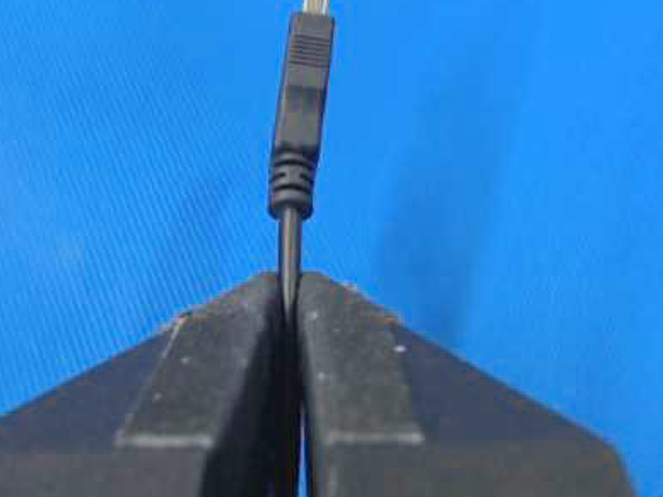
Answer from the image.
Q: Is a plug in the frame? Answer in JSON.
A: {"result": true}
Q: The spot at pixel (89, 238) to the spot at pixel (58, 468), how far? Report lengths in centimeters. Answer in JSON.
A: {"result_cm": 14.3}
